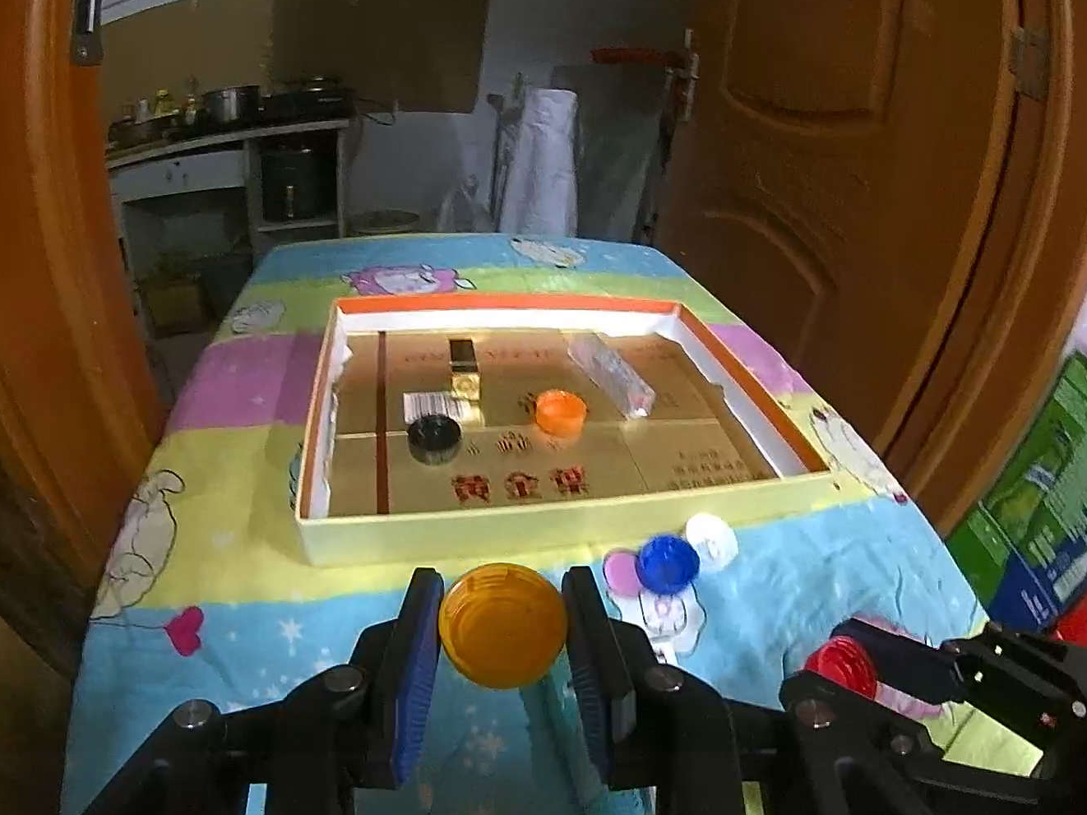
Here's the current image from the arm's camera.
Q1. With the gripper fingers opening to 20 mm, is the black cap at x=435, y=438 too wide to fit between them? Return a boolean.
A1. True

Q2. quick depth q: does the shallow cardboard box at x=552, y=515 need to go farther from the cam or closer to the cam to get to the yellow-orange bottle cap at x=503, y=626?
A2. Closer

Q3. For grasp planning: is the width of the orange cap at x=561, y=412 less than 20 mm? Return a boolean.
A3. False

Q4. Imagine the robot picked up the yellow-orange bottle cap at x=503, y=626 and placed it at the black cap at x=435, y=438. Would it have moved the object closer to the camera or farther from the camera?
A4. Farther

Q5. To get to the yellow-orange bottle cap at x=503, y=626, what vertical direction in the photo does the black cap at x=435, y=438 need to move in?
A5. Down

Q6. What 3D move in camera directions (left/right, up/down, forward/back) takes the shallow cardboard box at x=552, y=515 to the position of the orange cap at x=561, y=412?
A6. Right by 13 mm, up by 52 mm and forward by 80 mm

